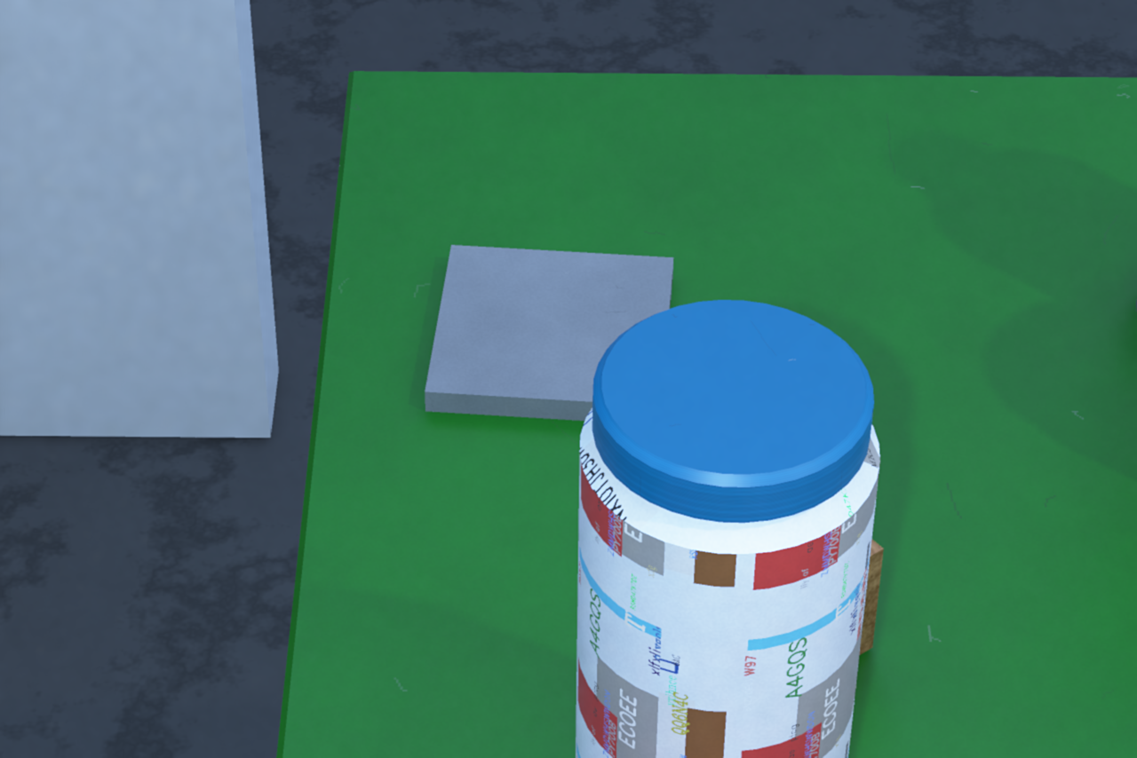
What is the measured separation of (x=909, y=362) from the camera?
2.947ft

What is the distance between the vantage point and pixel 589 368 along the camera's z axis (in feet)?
2.896

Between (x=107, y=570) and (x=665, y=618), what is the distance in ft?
4.579

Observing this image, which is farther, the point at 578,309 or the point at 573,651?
the point at 578,309

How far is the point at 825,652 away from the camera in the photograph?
68.0 cm

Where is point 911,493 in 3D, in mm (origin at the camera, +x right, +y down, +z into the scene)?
(102, 34, 853)

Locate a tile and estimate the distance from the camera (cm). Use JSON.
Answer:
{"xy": [535, 327], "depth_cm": 89.7}

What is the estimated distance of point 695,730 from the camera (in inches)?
26.99

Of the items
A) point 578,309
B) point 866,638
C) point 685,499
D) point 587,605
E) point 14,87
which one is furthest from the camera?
point 14,87

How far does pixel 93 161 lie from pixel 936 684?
4.093 ft

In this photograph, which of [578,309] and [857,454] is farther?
[578,309]

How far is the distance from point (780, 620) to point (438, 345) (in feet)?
0.832

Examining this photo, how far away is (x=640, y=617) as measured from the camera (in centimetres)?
66.9

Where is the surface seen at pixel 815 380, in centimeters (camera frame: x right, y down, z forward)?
(5.7, 0.0, 66.0)

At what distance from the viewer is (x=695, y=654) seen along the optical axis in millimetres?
669

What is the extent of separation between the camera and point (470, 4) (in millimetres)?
2549

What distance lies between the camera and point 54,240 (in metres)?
1.991

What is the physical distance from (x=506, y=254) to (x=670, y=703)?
27.3 cm
